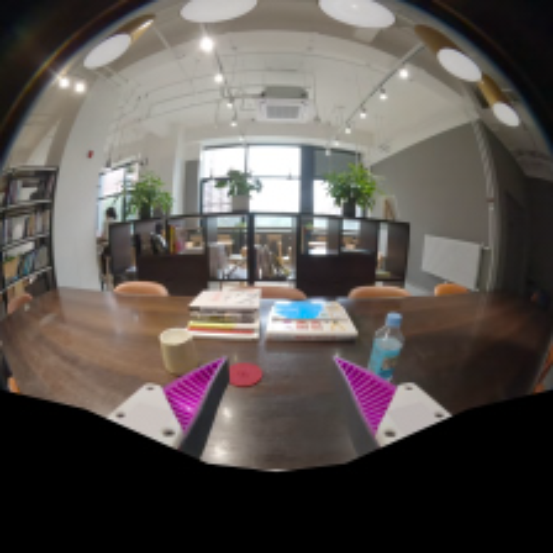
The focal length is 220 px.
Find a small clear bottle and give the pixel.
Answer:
(386, 346)

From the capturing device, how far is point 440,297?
0.98m

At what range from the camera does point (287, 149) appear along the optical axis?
5752 millimetres

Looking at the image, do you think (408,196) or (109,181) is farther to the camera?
(109,181)

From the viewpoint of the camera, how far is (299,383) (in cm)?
44.0

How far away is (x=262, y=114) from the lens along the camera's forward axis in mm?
3058

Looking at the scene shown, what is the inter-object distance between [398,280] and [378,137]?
515.6 cm

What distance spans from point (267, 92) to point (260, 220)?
12.042 ft

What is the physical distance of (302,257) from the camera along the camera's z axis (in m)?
1.77

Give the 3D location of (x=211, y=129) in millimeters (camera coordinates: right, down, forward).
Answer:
(-1966, -4353, 5110)

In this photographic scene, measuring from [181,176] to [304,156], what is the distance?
3.80 metres

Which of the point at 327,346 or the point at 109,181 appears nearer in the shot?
the point at 327,346

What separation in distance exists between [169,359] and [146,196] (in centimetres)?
183.4

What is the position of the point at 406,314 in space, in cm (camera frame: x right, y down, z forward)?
(54.8, 16.5, 79.0)

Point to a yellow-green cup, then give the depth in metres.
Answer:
[178, 349], 0.431 metres

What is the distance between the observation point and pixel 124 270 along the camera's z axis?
6.504 feet

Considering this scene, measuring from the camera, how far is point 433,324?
0.68 metres

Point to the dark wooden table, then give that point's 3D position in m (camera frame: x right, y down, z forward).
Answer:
(285, 408), at (0.016, 0.261, 0.367)

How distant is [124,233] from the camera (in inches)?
77.12
